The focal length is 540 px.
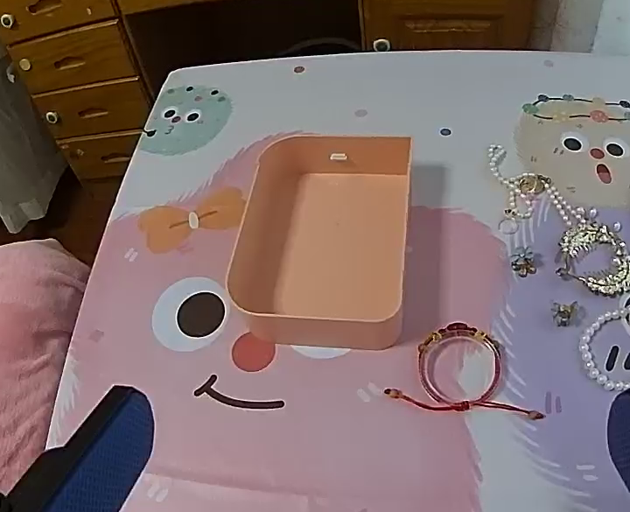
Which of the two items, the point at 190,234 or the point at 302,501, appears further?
the point at 190,234

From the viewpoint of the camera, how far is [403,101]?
1.794 feet

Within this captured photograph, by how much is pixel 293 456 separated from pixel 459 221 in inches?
9.28

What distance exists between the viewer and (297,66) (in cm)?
60.9

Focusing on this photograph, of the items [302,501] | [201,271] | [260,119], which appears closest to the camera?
[302,501]

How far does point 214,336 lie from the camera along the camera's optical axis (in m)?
0.419

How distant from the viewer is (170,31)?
1181mm

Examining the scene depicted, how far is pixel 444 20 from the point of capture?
0.955m

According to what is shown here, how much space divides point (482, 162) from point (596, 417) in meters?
0.257

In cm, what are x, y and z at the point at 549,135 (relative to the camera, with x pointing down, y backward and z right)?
(-12.0, -49.1, 23.1)

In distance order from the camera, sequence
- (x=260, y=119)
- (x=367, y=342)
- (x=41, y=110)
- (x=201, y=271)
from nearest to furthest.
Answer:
(x=367, y=342) → (x=201, y=271) → (x=260, y=119) → (x=41, y=110)

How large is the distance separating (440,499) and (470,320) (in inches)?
5.38

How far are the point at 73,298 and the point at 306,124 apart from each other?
1.314 feet

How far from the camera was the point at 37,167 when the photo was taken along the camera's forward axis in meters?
1.347

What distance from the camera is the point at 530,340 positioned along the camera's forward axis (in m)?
0.374

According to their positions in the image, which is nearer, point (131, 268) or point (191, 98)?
point (131, 268)

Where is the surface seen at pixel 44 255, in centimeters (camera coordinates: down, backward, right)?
(0.1, -69.5, -38.4)

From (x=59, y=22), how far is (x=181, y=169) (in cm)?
75.5

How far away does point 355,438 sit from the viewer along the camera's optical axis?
355 mm

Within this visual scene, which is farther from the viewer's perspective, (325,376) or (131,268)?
(131,268)

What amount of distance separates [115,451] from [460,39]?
105.9cm

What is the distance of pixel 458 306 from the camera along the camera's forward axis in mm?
401

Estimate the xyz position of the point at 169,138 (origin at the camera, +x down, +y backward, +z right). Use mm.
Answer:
(-126, -567, -161)
